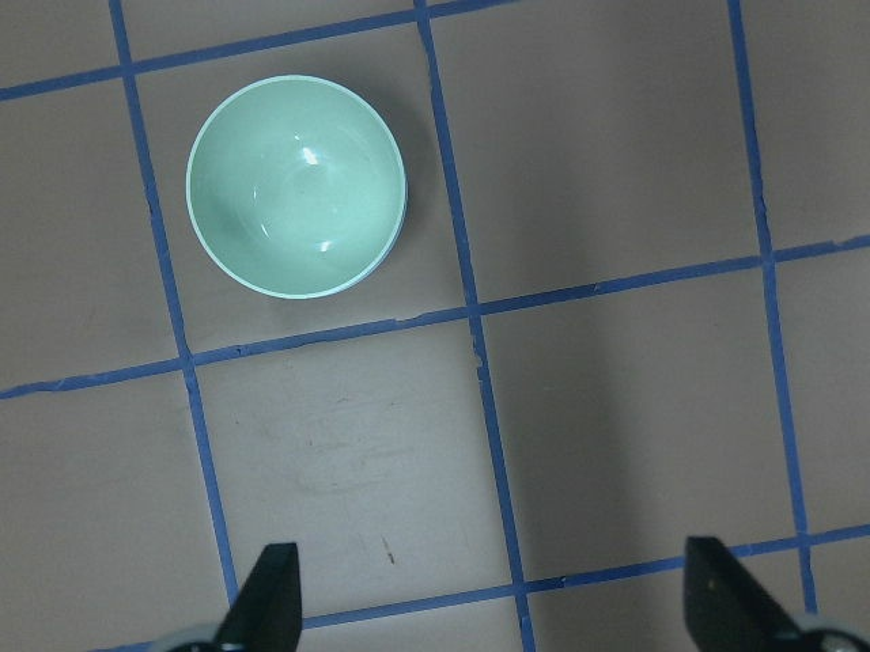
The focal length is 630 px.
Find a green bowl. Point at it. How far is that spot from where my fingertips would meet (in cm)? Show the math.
Where the fingertips would meet: pixel (487, 554), depth ≈ 16.0 cm
Green bowl: pixel (297, 186), depth ≈ 49.8 cm
Ahead = object depth - fingertip depth = 49.8 - 16.0 = 33.8 cm
Right of the fingertips ≈ -12.4 cm
Down from the fingertips ≈ -17.0 cm
Total distance = sqrt(ahead^2 + right^2 + down^2) = sqrt(33.8^2 + (-12.4)^2 + (-17.0)^2) = 39.8 cm
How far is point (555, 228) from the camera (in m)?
0.510
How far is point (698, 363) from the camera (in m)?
0.516
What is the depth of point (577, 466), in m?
0.525
